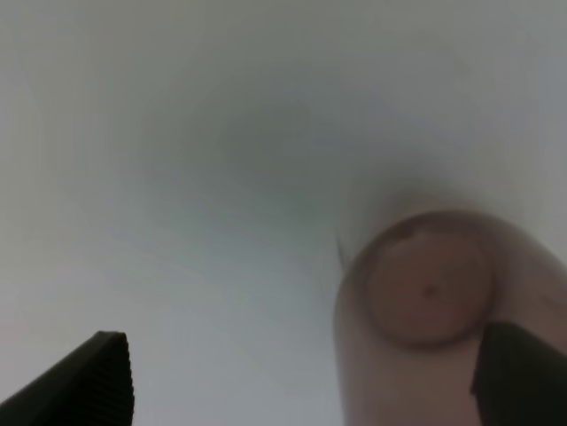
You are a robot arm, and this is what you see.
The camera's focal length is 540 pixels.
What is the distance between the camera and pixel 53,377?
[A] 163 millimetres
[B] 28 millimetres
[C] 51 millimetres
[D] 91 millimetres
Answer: D
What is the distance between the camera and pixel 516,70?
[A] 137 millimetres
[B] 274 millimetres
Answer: A
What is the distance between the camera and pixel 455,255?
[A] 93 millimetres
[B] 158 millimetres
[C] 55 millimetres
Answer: B
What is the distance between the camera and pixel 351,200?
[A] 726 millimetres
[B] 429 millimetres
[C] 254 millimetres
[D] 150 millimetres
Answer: D
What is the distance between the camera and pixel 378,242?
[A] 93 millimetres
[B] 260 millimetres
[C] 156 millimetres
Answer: C
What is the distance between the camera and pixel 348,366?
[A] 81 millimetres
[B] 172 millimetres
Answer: B
